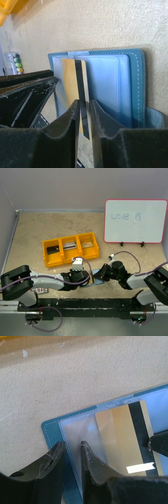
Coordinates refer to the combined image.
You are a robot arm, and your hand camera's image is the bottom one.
fingertip plane to the teal card holder at column 52, row 430 (centimetres):
1.3
forward distance from the fingertips along the gripper's axis to the gold credit card at column 121, row 435 (centimetres):
1.2
sideways offset of the gold credit card at column 121, row 435 from fingertips (centimetres; use signs: + is right):
4.8
fingertip-to-teal card holder at column 52, row 430 lateral offset (centimetres; count right as positive):
-2.0
